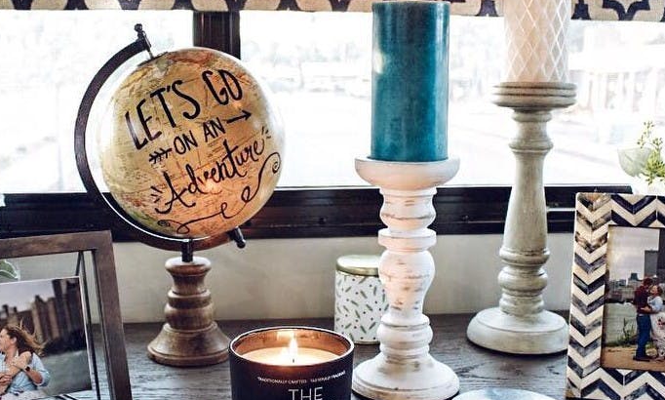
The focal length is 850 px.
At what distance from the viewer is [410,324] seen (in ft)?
3.60

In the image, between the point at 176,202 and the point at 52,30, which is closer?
the point at 176,202

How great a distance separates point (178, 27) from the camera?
1.42m

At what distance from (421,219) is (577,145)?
65 cm

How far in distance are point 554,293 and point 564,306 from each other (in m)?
0.03

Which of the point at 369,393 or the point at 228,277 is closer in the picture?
the point at 369,393

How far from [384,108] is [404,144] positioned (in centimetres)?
5

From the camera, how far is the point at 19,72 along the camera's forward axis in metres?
1.40

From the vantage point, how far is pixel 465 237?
1511 millimetres

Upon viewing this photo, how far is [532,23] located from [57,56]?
2.51 ft

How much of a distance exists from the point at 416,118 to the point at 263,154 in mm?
207

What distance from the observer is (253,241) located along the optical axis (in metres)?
1.44

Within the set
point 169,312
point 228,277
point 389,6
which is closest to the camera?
point 389,6

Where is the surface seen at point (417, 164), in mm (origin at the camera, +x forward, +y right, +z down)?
(1028, 102, -43)

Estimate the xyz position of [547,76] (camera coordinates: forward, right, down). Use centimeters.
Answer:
(126, 31, -18)

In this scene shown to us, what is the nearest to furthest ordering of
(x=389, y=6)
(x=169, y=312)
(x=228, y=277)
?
(x=389, y=6) → (x=169, y=312) → (x=228, y=277)

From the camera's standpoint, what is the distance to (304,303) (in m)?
1.48

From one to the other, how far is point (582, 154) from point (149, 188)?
0.89 meters

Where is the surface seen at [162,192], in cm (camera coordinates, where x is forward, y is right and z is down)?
(106, -21, -1)

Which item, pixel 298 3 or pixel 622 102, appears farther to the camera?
pixel 622 102

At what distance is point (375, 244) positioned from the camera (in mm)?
1481

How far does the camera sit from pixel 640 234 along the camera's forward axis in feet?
3.64

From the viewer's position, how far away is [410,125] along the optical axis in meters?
1.03
